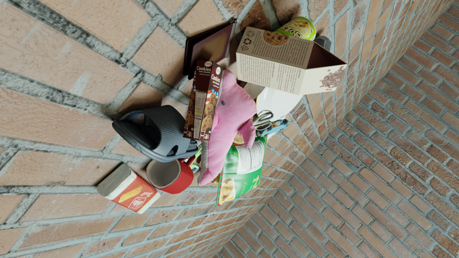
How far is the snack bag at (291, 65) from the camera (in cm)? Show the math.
Edges: (236, 51), (342, 77)
Actual span ≈ 22.2 cm
Apparent span = sqrt((342 - 236)^2 + (77 - 51)^2) = 109 px
Focal length ≈ 330 px
Distance = focal length * actual span / apparent span = 330 * 22.2 / 109 = 67.2 cm
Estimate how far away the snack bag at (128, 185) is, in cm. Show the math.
Edges: (107, 175), (147, 208)
Actual span ≈ 12.0 cm
Apparent span = sqrt((147 - 107)^2 + (208 - 175)^2) = 52 px
Distance = focal length * actual span / apparent span = 330 * 12.0 / 52 = 76.2 cm
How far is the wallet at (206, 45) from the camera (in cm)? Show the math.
Edges: (235, 18), (183, 75)
Actual span ≈ 14.3 cm
Apparent span = sqrt((235 - 183)^2 + (75 - 18)^2) = 77 px
Distance = focal length * actual span / apparent span = 330 * 14.3 / 77 = 61.3 cm
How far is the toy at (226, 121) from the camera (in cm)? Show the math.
Edges: (232, 73), (199, 185)
Actual span ≈ 26.2 cm
Apparent span = sqrt((232 - 199)^2 + (185 - 73)^2) = 117 px
Distance = focal length * actual span / apparent span = 330 * 26.2 / 117 = 73.9 cm
